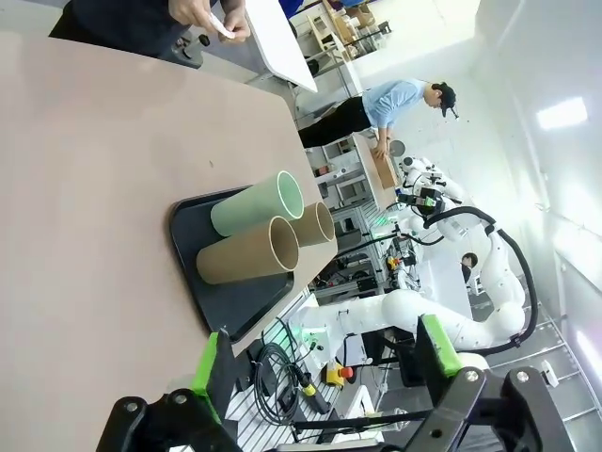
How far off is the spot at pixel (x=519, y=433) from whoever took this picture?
74 mm.
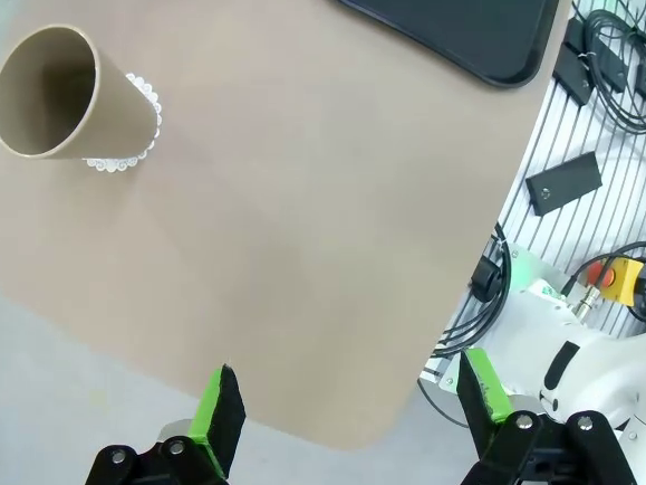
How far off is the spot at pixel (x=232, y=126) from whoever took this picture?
362 mm.
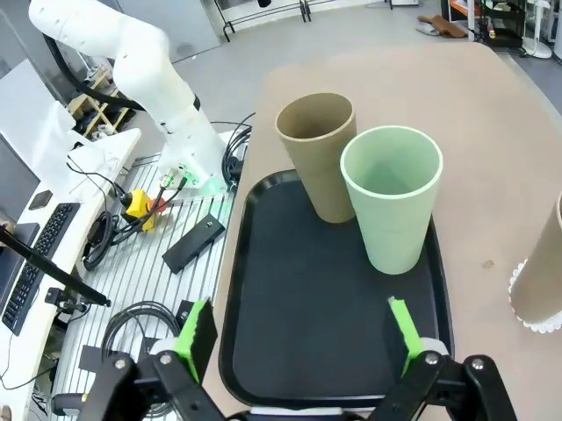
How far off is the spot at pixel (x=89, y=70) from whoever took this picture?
2667 mm.
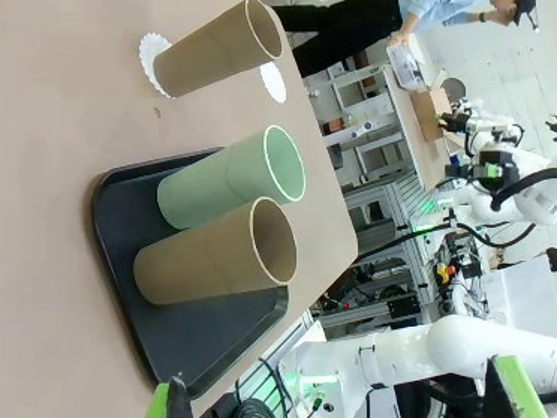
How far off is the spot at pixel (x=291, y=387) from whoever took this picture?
1053 mm.
